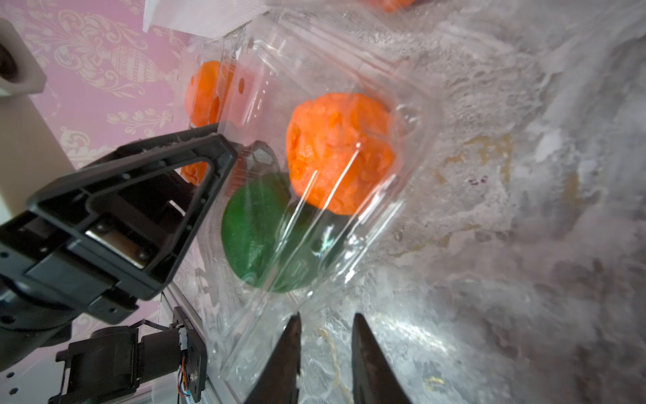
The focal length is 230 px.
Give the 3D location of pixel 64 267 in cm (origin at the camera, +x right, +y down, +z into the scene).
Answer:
(-11.7, 2.9, 10.2)

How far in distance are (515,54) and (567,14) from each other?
0.017 meters

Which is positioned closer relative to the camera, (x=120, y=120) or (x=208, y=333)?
(x=208, y=333)

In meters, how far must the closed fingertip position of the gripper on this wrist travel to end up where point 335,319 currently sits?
0.072

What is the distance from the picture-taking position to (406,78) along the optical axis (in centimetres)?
13.5

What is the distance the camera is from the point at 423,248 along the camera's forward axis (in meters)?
0.120

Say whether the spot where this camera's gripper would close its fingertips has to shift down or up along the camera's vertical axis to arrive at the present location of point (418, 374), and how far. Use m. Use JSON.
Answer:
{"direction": "down", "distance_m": 0.034}

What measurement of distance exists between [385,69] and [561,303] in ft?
0.453

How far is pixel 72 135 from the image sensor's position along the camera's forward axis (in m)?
0.525

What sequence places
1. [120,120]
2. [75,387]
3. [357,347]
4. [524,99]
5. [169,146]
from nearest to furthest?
[357,347] < [524,99] < [169,146] < [75,387] < [120,120]

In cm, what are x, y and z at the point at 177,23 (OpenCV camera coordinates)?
(-20.8, -23.3, 32.3)

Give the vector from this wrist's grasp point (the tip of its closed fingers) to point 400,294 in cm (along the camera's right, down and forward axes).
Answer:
(4.3, 0.0, 3.2)

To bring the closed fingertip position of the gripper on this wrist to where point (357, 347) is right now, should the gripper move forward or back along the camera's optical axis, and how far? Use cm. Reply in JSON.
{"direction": "back", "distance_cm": 2.1}

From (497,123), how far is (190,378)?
0.475 meters

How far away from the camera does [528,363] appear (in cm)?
8.8

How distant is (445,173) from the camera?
0.115 metres

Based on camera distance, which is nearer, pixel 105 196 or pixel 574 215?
pixel 574 215

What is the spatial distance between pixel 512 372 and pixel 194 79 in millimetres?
289

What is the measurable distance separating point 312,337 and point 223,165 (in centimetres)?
13.7

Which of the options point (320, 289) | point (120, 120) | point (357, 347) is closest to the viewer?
point (357, 347)

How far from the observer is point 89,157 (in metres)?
0.544

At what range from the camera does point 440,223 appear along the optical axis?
4.53 inches

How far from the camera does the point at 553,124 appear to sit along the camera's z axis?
87 millimetres

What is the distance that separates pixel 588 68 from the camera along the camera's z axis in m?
0.082

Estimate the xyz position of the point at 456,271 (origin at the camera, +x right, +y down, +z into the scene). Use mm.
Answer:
(64, 32, 108)

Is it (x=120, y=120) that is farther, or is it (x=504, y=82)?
(x=120, y=120)
